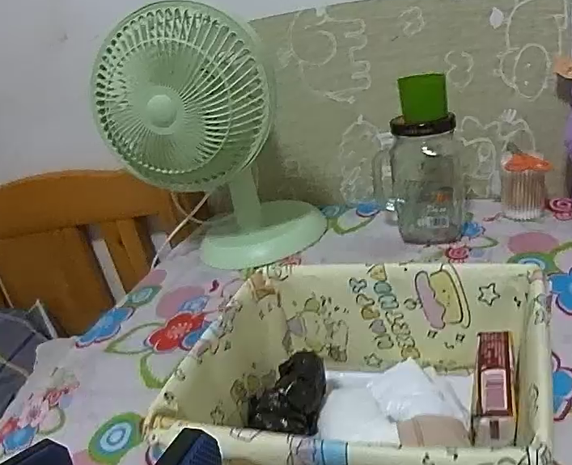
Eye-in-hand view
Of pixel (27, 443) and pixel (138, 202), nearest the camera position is pixel (27, 443).
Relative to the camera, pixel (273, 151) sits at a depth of 72.8 cm.
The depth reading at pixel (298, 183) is 73.4 cm.
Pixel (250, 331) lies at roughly 32.6 cm from the camera.
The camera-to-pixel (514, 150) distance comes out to 56.8 cm.
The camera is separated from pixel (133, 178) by 79.7 cm.
